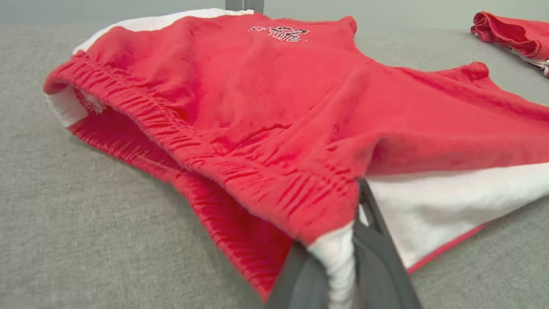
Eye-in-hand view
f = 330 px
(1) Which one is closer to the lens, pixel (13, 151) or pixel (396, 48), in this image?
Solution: The nearer one is pixel (13, 151).
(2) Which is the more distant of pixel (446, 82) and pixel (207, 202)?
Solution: Pixel (446, 82) is the more distant one.
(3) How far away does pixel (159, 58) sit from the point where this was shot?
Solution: Pixel (159, 58) sits about 220 mm away.
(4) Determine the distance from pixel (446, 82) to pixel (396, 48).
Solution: About 106 mm.
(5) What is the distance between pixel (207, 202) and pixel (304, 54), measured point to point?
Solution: Roughly 160 mm in a straight line.
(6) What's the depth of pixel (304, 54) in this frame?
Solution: Roughly 262 mm.
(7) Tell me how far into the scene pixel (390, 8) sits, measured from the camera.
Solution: Around 761 mm.
